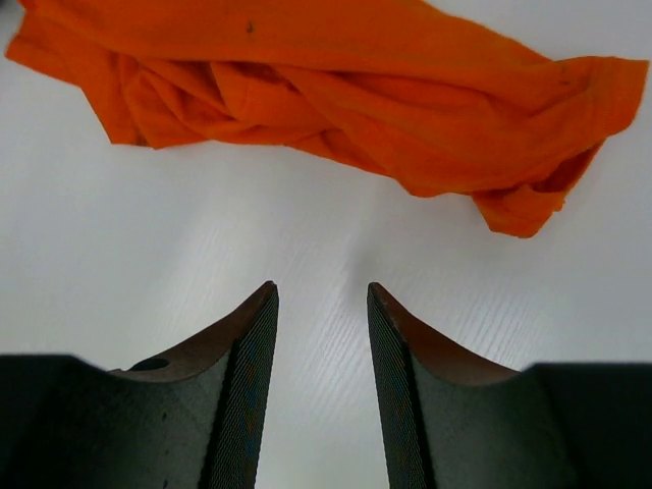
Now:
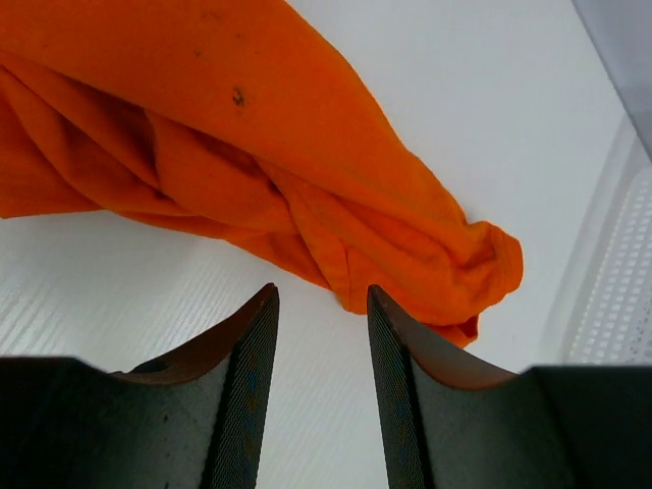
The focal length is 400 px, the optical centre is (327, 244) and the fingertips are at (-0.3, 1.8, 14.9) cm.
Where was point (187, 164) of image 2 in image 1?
[235, 88]
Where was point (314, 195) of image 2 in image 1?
[316, 79]
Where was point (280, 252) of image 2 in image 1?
[333, 146]
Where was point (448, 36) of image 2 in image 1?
out of view
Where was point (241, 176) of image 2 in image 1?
[267, 85]
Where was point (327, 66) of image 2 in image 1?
out of view
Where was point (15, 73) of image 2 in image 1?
[150, 68]
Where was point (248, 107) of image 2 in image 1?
[255, 31]
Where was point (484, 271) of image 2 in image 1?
[560, 110]
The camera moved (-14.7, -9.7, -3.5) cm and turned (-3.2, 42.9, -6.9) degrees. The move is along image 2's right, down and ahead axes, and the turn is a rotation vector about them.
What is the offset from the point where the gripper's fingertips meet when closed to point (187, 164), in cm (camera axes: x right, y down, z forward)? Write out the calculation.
Match in image 1: (235, 88)
Lens distortion: small
Without the rotation = (235, 88) rotated by (3.2, -42.9, 6.9) degrees = (-227, -106)
Disparity in x = -227 − 187 = -414 px
Pixels from centre = -227 − 327 = -554 px
Depth = (focal length × move right − pixels from centre × move ahead) ÷ disparity = (400 × (-14.7) − (-554) × (-3.5)) ÷ (-414) = (-5880 − 1939) ÷ (-414) = -7819 ÷ (-414) = 18.9 cm
Right of the camera = (x − centre x) × depth ÷ focal length = (187 − 327) × 18.9 ÷ 400 = -6.6 cm
Down from the camera = (y − centre y) × depth ÷ focal length = (164 − 244) × 18.9 ÷ 400 = -3.8 cm
From the fingertips = (right, down, depth) − fingertips = (-6.6, -3.8, 18.9) − (-0.3, 1.8, 14.9) = (-6.3, -5.6, 4.0) cm
Between the fingers? no
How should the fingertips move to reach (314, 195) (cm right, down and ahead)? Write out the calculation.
Match in image 1: (316, 79)
Lens distortion: small
Without the rotation = (316, 79) rotated by (3.2, -42.9, 6.9) degrees = (-35, -41)
Disparity in x = -35 − 314 = -349 px
Pixels from centre = -35 − 327 = -362 px
Depth = (focal length × move right − pixels from centre × move ahead) ÷ disparity = (400 × (-14.7) − (-362) × (-3.5)) ÷ (-349) = (-5880 − 1267) ÷ (-349) = -7147 ÷ (-349) = 20.5 cm
Right of the camera = (x − centre x) × depth ÷ focal length = (314 − 327) × 20.5 ÷ 400 = -0.7 cm
Down from the camera = (y − centre y) × depth ÷ focal length = (195 − 244) × 20.5 ÷ 400 = -2.5 cm
From the fingertips = (right, down, depth) − fingertips = (-0.7, -2.5, 20.5) − (-0.3, 1.8, 14.9) = (-0.4, -4.3, 5.6) cm
Between the fingers? no
